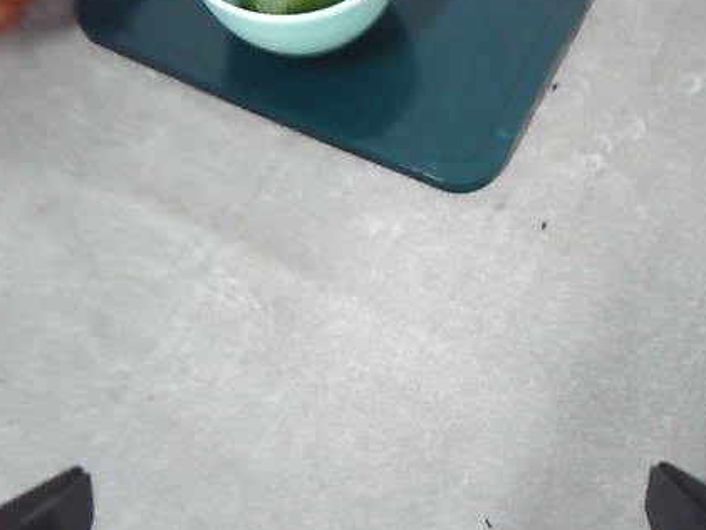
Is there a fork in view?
No, there is no fork in view.
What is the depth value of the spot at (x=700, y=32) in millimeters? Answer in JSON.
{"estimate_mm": 432}
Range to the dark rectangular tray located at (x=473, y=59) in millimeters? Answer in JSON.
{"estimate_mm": 429}
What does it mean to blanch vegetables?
Boil briefly, then cool in ice water.
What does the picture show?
A pale bowl holding something green sits on a dark teal tray on a light grey surface, with dark gripper tips at the lower corners.
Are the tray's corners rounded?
Yes, the visible corners are rounded.
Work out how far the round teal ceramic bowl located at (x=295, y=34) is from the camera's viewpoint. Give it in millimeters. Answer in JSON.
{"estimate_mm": 388}
